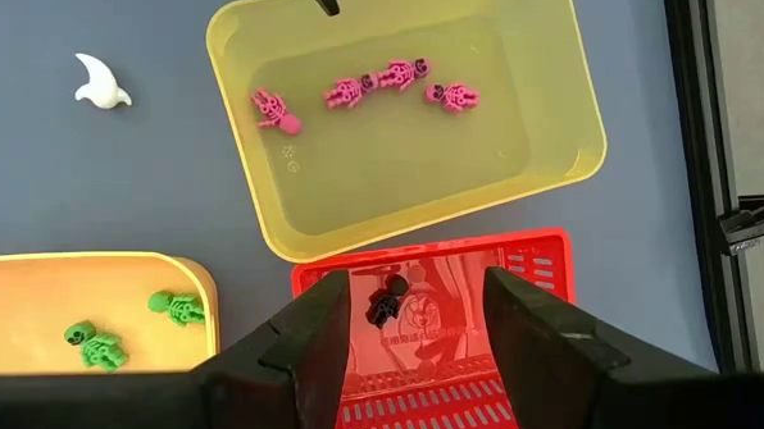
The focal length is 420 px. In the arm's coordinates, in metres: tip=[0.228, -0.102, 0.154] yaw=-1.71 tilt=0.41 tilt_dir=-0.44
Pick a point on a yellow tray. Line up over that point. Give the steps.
Yellow tray: at (35, 291)
Spot straight below the gripper: (370, 267)
Offset right in the picture ≈ -0.189 m
Offset up in the picture ≈ -0.017 m
Picture right, in the arm's axes = (cos(yaw), sin(yaw)) = (cos(-1.71), sin(-1.71)) = (-0.139, -0.990)
Picture up, in the arm's axes = (-sin(yaw), cos(yaw)) = (0.990, -0.139)
Move = offset right × picture right + offset up × picture up = -0.189 × (-0.139, -0.990) + (-0.017) × (0.990, -0.139) = (0.009, 0.189) m
Goal = tip + move = (0.228, -0.102) + (0.009, 0.189) = (0.237, 0.087) m
Distance to move = √(0.009² + 0.189²) = 0.189 m
Lined up already (within 0.02 m)? 0.189 ≥ 0.02, so no
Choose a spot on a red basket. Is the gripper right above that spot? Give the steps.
Red basket: at (424, 402)
Spot straight below the gripper: (370, 267)
Offset right in the picture ≈ 0.041 m
Offset up in the picture ≈ -0.088 m
Picture right, in the arm's axes = (cos(yaw), sin(yaw)) = (cos(-1.71), sin(-1.71)) = (-0.139, -0.990)
Picture up, in the arm's axes = (-sin(yaw), cos(yaw)) = (0.990, -0.139)
Move = offset right × picture right + offset up × picture up = 0.041 × (-0.139, -0.990) + (-0.088) × (0.990, -0.139) = (-0.093, -0.028) m
Goal = tip + move = (0.228, -0.102) + (-0.093, -0.028) = (0.135, -0.130) m
Distance to move = √((-0.093)² + (-0.028)²) = 0.097 m
Lined up (within 0.02 m)? 0.097 ≥ 0.02, so no
